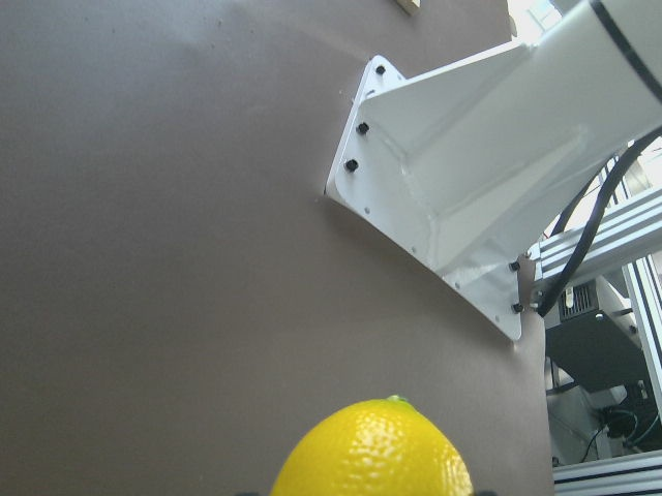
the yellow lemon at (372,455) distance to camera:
5.1 inches.
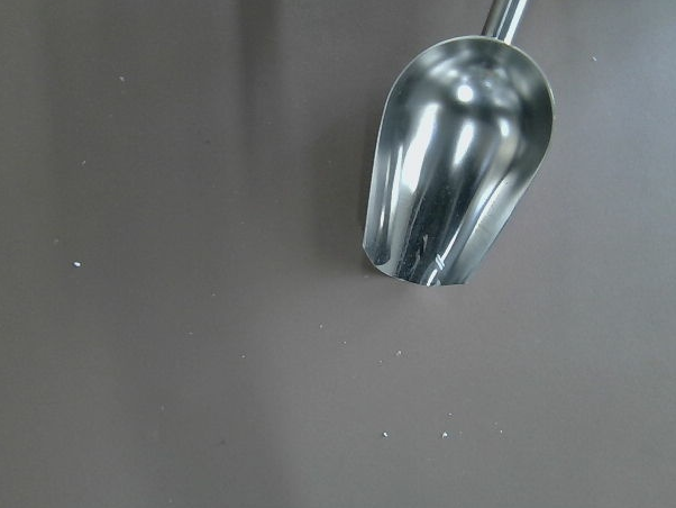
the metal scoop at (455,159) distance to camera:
12.4 inches.
